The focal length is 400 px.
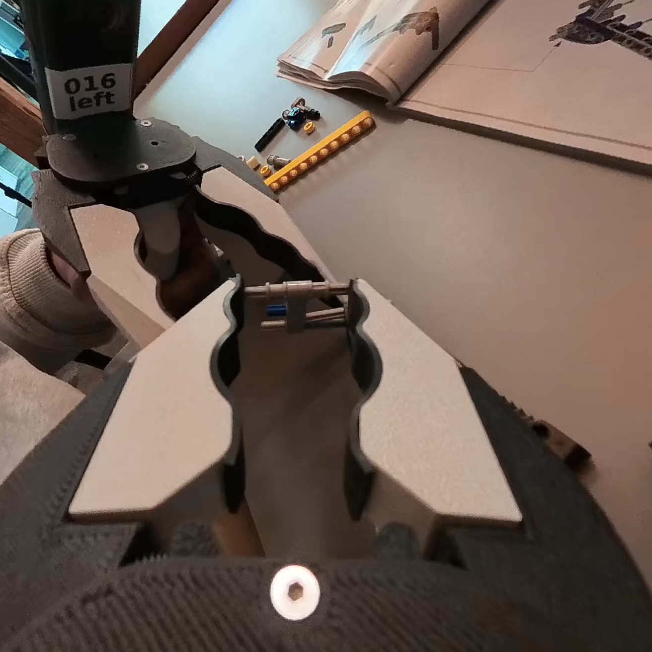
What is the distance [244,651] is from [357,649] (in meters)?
0.013

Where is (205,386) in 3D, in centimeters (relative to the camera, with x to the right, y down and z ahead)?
(-2.6, 1.3, 8.5)

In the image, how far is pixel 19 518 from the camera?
0.059m

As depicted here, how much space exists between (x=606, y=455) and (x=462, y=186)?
0.409 feet

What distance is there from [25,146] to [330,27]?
1.746 meters

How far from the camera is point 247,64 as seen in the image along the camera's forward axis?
16.39 inches

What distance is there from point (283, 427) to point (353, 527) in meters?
0.054

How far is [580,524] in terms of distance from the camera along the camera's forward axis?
6.5 centimetres

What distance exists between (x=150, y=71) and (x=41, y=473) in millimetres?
759

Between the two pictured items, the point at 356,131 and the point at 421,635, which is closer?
the point at 421,635

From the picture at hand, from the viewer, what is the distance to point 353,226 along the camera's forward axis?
0.218m

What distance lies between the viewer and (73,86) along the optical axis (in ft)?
0.578

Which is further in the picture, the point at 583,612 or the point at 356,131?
the point at 356,131

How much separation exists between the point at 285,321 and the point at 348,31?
277 mm

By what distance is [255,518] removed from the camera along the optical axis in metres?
0.170

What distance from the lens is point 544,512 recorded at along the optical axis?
0.067m

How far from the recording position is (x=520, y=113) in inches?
7.35

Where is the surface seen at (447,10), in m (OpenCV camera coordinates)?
(0.066, -0.177, 0.224)

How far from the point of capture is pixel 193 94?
1.563 ft

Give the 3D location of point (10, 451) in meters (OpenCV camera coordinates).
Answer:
(-0.165, 0.065, 0.197)
